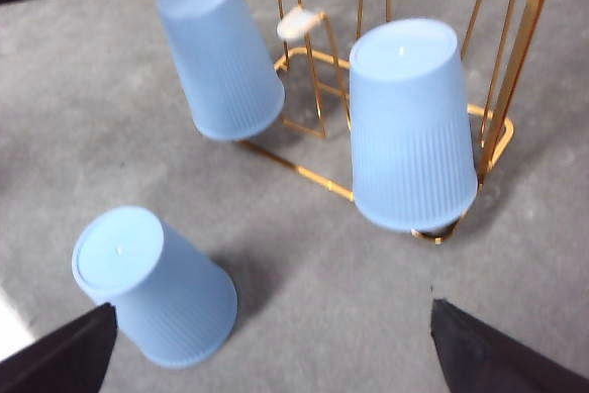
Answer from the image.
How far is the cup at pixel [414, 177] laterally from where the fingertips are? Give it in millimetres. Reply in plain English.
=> The horizontal offset in the image from the tool tip to the cup at pixel [414, 177] is 82 mm right.
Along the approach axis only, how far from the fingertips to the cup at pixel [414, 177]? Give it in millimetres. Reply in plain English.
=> Along the gripper's pointing direction, the cup at pixel [414, 177] lies ahead of the fingertips by 152 mm.
